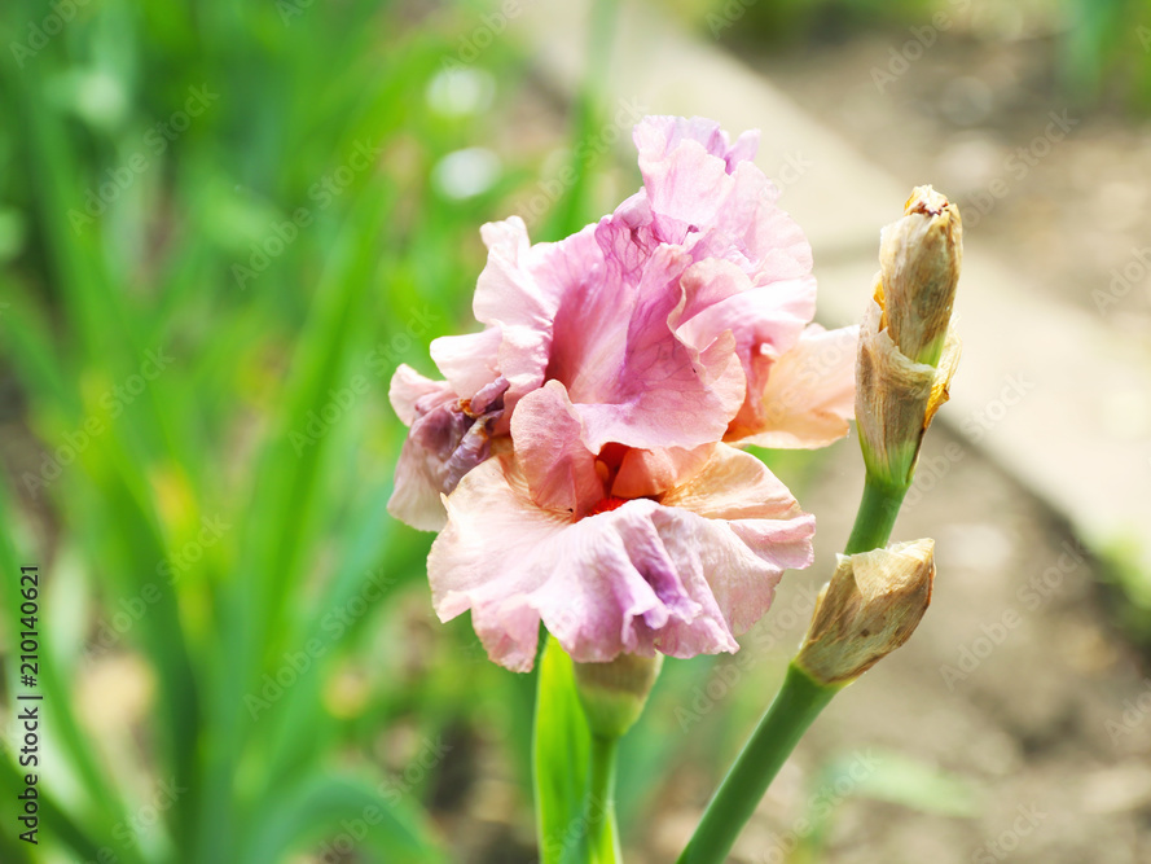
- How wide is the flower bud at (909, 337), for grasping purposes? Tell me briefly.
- Around 21 mm across.
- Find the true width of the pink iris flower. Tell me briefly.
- About 87 mm.
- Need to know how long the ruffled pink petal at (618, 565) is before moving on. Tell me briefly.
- 76 mm.
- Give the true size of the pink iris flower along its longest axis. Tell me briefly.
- Estimated 123 mm.
